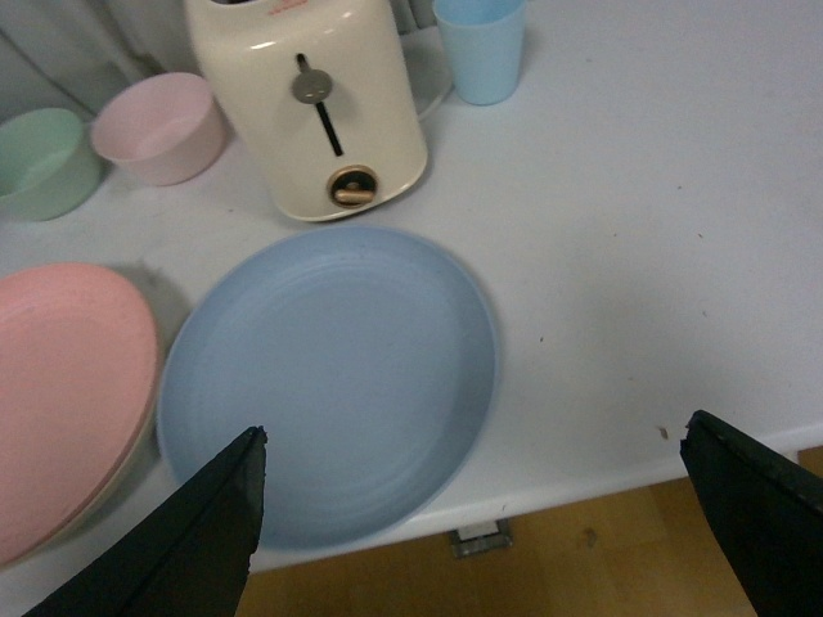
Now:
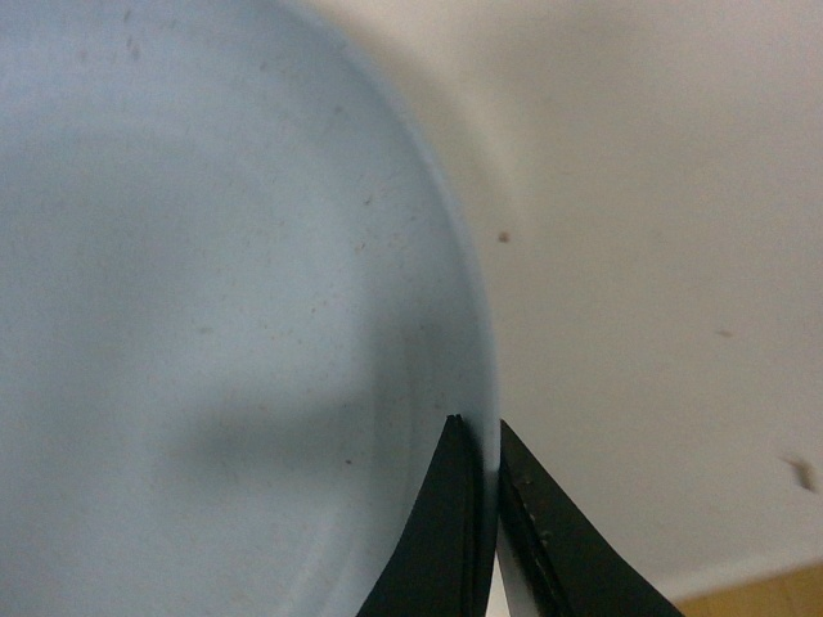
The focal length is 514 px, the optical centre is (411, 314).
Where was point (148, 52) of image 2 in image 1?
[418, 268]
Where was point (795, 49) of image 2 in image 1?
[665, 279]
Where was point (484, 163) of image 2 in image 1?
[540, 313]
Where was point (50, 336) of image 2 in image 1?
[371, 362]
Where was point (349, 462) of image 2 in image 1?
[487, 406]
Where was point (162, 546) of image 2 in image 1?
[412, 436]
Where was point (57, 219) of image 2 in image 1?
[376, 322]
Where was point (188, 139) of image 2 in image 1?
[430, 297]
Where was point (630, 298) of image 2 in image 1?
[599, 366]
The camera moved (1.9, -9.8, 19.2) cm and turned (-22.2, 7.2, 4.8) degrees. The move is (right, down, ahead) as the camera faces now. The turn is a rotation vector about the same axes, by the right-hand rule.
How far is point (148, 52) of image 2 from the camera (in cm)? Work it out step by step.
In image 1: (418, 268)
Lens distortion: small
Corrected for the turn = (418, 268) rotated by (22.2, -7.2, -4.8) degrees = (336, 50)
Shift in x = 336 − 148 = 188 px
Pixels from centre = 336 − 411 = -75 px
Depth = (focal length × move right − pixels from centre × move ahead) / shift = (514 × 1.9 − (-75) × 19.2) / 188 = (976.6 − (-1440)) / 188 = 2416.6 / 188 = 12.9 cm
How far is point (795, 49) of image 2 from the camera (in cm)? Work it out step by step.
In image 1: (665, 279)
Lens distortion: small
Corrected for the turn = (665, 279) rotated by (22.2, -7.2, -4.8) degrees = (600, 50)
Shift in x = 600 − 795 = -195 px
Pixels from centre = 600 − 411 = 189 px
Depth = (focal length × move right − pixels from centre × move ahead) / shift = (514 × 1.9 − 189 × 19.2) / (-195) = (976.6 − 3628.8) / (-195) = -2652.2 / (-195) = 13.6 cm
